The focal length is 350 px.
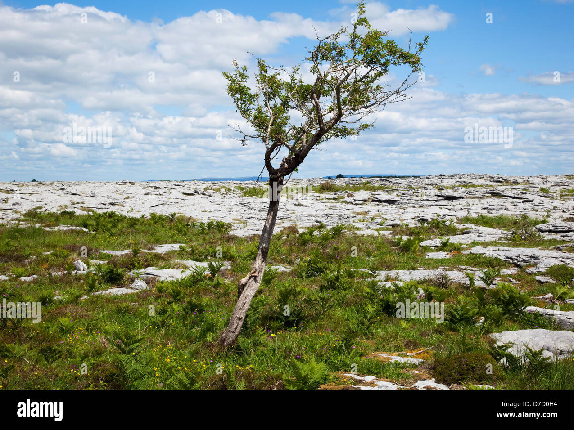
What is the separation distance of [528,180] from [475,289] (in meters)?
52.1

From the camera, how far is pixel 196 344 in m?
7.49

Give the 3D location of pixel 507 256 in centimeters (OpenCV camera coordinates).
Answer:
(952, 180, 1516)

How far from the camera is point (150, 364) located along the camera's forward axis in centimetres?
617

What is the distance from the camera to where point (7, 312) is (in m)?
8.01

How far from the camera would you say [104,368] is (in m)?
6.06

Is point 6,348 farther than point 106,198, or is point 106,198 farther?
point 106,198

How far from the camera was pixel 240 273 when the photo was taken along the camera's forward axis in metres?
13.8

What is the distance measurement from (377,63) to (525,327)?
24.0 feet

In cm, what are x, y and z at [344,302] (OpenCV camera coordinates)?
(170, 261, 1042)

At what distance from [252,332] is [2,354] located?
4823 millimetres

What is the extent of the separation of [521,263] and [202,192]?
114 ft

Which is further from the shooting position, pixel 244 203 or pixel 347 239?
pixel 244 203

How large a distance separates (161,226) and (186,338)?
15.8 m

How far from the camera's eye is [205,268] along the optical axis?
12.6 meters

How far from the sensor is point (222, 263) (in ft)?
44.0

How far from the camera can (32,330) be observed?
780cm

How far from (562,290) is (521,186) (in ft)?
129

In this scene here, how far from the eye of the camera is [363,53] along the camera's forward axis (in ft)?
23.4

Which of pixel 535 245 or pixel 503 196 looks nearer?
pixel 535 245
